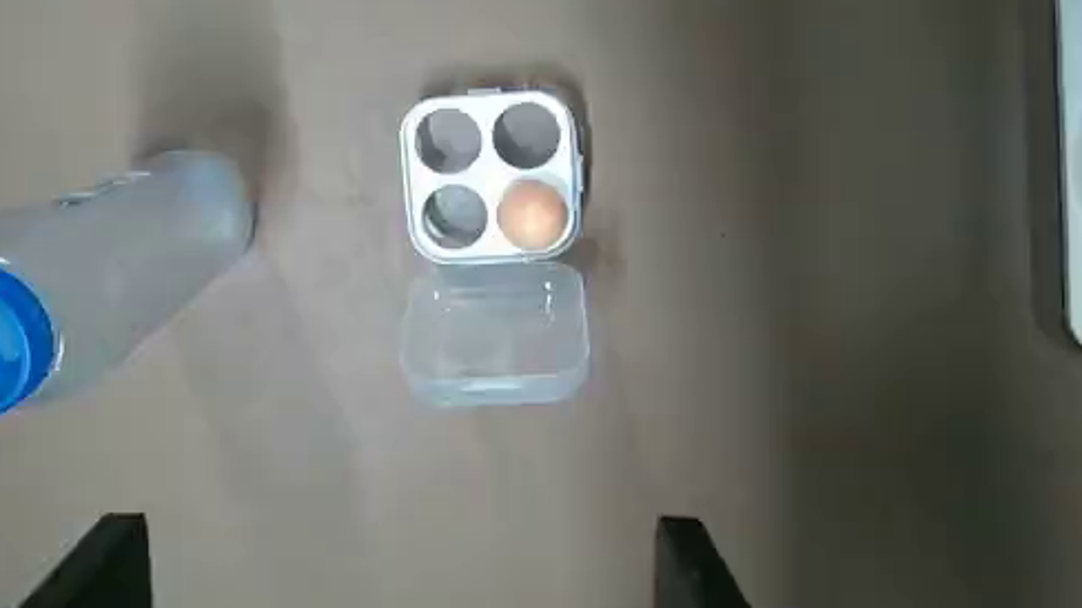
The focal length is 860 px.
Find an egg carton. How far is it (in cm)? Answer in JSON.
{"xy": [473, 143], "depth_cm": 53.0}
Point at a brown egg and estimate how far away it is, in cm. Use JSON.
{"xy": [531, 209], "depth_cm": 51.1}
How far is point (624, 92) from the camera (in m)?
0.53
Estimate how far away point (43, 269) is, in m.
0.36
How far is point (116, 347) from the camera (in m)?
0.40
